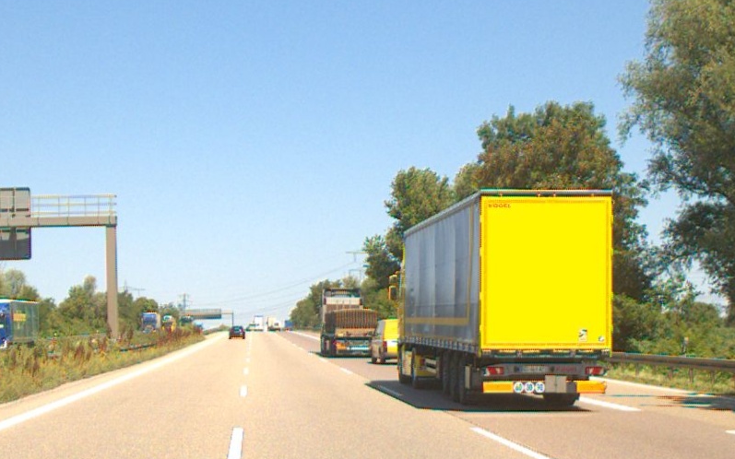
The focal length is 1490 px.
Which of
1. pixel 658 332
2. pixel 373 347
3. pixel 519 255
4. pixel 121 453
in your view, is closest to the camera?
pixel 121 453

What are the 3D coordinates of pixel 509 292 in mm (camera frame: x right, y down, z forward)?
(2592, 1117, 27364)

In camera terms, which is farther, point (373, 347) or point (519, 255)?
point (373, 347)

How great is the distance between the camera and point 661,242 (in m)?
76.2

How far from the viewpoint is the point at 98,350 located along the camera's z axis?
179 feet

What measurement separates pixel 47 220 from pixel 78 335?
952 inches

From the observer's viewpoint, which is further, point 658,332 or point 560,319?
point 658,332

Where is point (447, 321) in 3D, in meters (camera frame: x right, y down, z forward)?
(1.80, 1.97, 33.64)

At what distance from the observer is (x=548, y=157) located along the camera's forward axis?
69.7 m

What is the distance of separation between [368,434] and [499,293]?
6.32 meters

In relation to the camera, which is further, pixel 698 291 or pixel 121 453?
pixel 698 291

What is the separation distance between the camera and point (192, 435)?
21668 millimetres

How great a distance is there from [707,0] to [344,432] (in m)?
44.0

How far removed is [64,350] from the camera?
1831 inches

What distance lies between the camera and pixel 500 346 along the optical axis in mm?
27465

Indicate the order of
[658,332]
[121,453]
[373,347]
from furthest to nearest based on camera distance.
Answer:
[373,347] > [658,332] > [121,453]

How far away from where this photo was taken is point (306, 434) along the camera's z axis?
21.9 m

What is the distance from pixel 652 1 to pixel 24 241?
34.3 m

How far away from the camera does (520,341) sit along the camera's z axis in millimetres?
27433

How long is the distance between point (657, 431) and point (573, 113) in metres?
58.5

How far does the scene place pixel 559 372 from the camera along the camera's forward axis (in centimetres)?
2762

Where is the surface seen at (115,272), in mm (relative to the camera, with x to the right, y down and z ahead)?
(-12709, 2045, 74796)

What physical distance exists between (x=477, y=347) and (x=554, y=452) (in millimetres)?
10138
